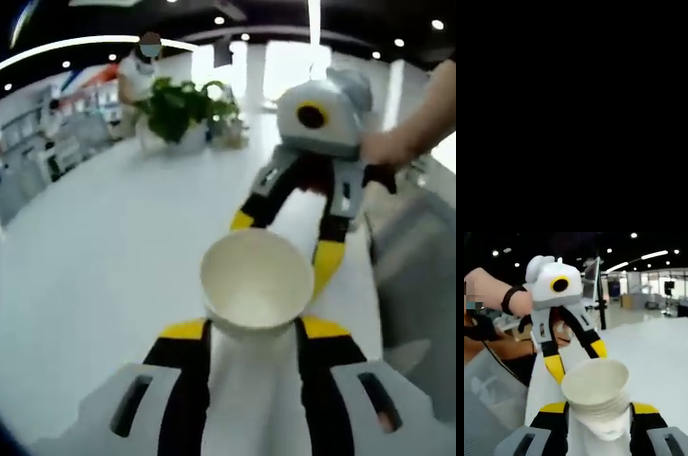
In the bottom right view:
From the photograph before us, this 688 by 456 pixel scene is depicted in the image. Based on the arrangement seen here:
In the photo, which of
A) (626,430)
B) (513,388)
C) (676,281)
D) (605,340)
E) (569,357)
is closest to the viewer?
(626,430)

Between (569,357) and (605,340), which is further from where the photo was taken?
(605,340)

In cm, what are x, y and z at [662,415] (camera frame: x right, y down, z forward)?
(15.6, 13.6, 14.1)

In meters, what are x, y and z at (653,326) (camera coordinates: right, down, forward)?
(0.447, -0.112, 0.570)

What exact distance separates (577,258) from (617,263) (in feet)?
6.428

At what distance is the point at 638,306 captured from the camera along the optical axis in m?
4.501

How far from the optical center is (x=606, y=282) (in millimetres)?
4999

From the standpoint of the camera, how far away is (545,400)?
25.5cm

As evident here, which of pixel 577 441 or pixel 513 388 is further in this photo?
pixel 513 388

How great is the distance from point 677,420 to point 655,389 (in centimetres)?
9.4

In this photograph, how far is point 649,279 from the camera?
4.054 metres

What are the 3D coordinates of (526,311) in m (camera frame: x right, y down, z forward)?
(-0.099, -0.064, 0.210)

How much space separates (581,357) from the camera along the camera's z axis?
0.409 m

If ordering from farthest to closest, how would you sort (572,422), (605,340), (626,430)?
(605,340) → (572,422) → (626,430)

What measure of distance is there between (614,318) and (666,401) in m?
3.994

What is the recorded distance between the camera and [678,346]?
0.332m

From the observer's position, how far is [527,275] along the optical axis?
0.470 ft

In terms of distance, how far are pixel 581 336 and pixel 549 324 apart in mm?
54

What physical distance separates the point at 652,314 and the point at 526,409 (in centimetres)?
493.2

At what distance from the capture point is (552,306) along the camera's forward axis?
0.179 meters

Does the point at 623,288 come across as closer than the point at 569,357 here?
No

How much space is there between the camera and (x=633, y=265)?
14.005ft

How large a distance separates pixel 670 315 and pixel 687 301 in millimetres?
975
